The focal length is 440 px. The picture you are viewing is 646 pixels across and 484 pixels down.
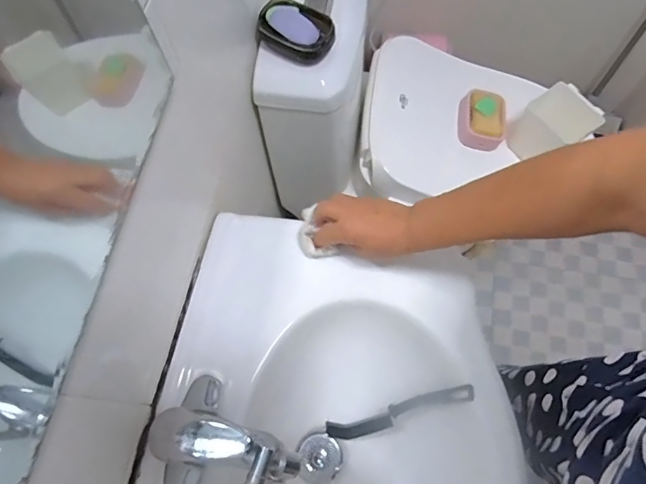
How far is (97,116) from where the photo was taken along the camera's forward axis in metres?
1.059

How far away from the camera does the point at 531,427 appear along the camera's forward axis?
0.625 m

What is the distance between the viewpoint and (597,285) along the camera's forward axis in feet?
3.892

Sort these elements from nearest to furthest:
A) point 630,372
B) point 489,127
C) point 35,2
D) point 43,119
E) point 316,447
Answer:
1. point 630,372
2. point 316,447
3. point 489,127
4. point 43,119
5. point 35,2

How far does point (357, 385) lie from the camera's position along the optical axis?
0.577m

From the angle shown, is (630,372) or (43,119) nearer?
(630,372)

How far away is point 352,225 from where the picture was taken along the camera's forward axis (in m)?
0.512

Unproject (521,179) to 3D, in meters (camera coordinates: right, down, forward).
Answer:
(0.171, -0.054, 0.380)

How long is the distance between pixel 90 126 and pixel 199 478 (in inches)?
35.08

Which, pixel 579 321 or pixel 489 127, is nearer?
pixel 489 127

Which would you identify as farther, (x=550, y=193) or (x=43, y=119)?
(x=43, y=119)

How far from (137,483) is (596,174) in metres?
0.537

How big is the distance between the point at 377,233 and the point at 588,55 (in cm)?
133.5

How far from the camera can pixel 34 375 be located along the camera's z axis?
2.086 ft

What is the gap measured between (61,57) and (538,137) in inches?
40.91

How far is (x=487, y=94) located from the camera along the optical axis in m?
0.950

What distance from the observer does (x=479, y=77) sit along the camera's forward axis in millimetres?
992

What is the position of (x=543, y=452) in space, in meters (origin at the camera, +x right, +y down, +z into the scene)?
(0.270, 0.257, 0.540)

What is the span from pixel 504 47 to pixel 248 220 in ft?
4.056

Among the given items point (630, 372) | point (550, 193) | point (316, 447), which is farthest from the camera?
point (316, 447)

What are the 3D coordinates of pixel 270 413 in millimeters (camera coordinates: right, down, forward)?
(-71, 232, 595)

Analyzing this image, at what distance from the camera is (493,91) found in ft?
3.264

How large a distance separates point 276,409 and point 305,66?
1.680ft
